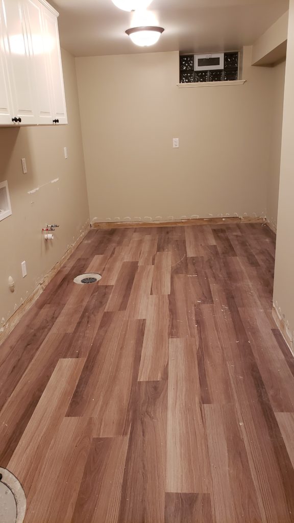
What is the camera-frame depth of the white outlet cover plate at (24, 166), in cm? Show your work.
Opposite edges: (22, 158), (25, 174)
Real span across the line of sight ≈ 13.7 cm
Span in pixels = sqrt((25 - 22)^2 + (174 - 158)^2) = 16 px
Focal length ≈ 400 px
Depth = focal length * real span / span in pixels = 400 * 13.7 / 16 = 342.5 cm
